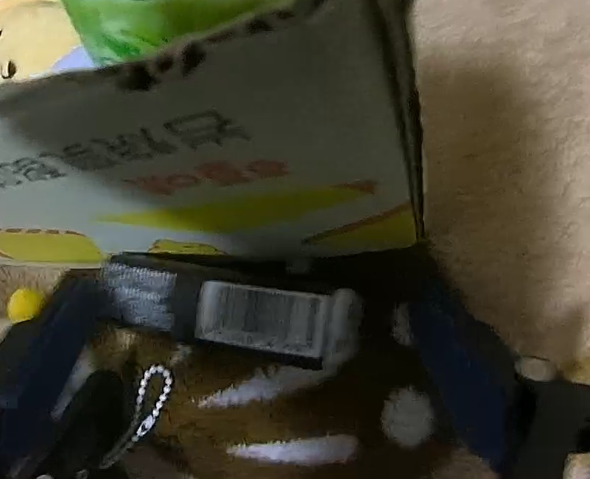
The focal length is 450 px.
Give me the depth of the box wall at x=179, y=166. -> Approximately 0.059 metres.
Compute the depth of the tan blanket at x=585, y=34 in camera coordinates. -> Approximately 0.127 metres.
Is the spot at x=390, y=225 nearer to the point the photo was taken from than the spot at x=492, y=154? (yes/no) -> Yes.
Guess how far the yellow bear at x=25, y=34 is from the lens. -> Approximately 0.142 metres.
The spot at x=427, y=339 nearer to the lens than the spot at x=502, y=325? (yes/no) -> Yes.
What is the distance between the tan blanket at x=585, y=34 and the yellow bear at x=25, y=34, measured point to point? -> Approximately 0.214 metres.
In three-dimensional space, how far apart are the box wall at x=179, y=166 and the spot at x=390, y=225? -> Approximately 0.059 metres.
